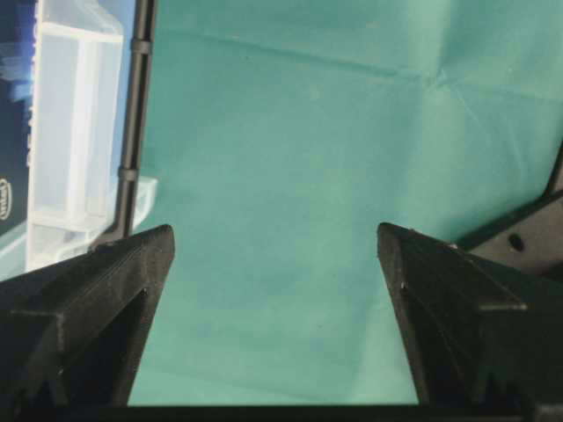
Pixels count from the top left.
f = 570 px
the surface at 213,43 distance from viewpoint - 35 centimetres
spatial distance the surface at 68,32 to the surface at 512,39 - 26 centimetres
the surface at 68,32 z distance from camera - 19 centimetres
